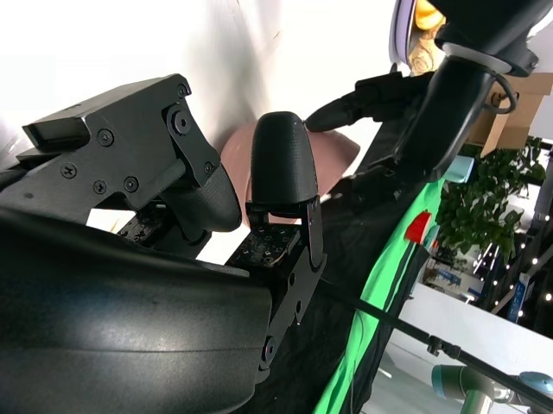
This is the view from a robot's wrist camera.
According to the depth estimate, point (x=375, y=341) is 1.25 m from the camera.
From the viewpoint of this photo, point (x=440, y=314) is 1.67 m away.
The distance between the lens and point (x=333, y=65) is 0.49 m.
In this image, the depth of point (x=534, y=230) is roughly 4.15 m.
